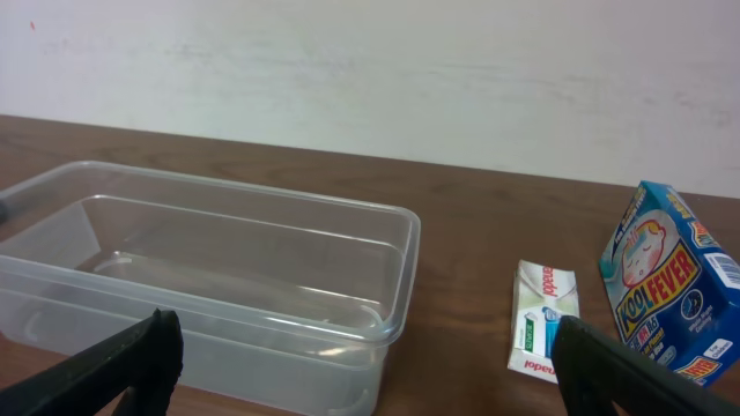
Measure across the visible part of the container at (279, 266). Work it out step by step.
Real size: about 15.8 cm
Opposite edges: (183, 383), (215, 179)
Apparent size = sqrt((215 - 183)^2 + (383 - 179)^2) = 206 px
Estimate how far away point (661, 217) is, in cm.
30.9
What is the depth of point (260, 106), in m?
0.625
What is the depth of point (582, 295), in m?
0.363
